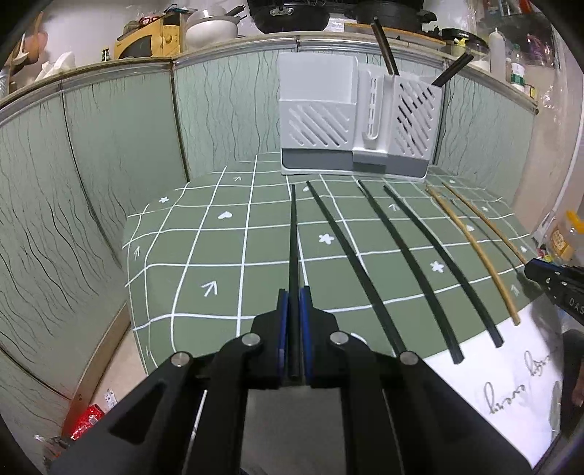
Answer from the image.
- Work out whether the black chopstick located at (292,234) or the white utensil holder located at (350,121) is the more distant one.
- The white utensil holder
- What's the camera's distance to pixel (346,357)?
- 0.069 m
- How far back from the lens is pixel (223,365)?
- 0.065 m
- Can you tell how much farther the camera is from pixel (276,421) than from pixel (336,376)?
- 0.025 m
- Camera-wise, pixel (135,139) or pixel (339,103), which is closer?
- Pixel (339,103)
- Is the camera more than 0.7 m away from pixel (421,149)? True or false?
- False
